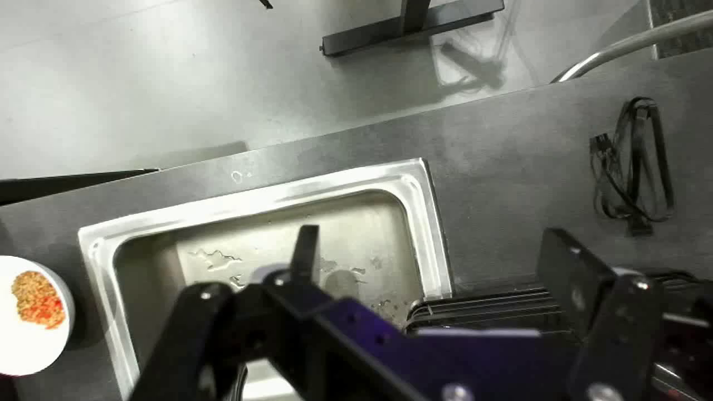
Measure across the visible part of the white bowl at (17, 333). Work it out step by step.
Physical size ~ 17.9 cm
Opposite edges: (37, 263), (37, 372)
Apparent size = 372 - 263 = 109 px
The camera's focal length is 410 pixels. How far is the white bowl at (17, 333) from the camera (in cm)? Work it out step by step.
Depth = focal length * physical size / apparent size = 410 * 17.9 / 109 = 67.3 cm
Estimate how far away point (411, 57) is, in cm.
140.9
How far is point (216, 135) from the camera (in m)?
1.528
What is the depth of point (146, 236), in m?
0.678
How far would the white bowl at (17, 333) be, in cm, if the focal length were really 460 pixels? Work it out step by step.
Depth = focal length * physical size / apparent size = 460 * 17.9 / 109 = 75.5 cm
